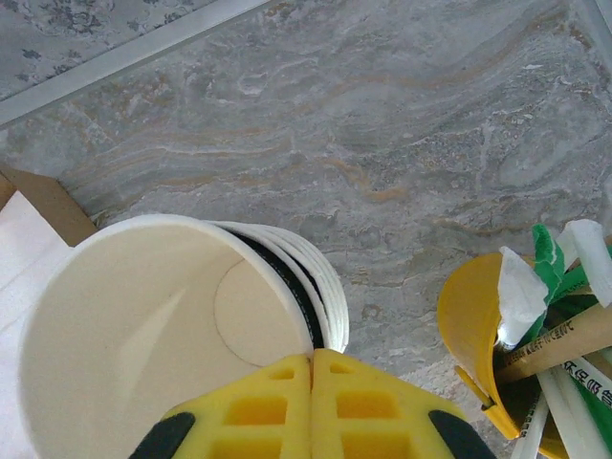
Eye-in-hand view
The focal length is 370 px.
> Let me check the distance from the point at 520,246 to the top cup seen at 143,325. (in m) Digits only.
0.263
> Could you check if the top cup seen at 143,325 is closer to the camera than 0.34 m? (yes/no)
yes
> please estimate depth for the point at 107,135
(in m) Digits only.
0.326
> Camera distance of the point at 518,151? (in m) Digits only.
0.282
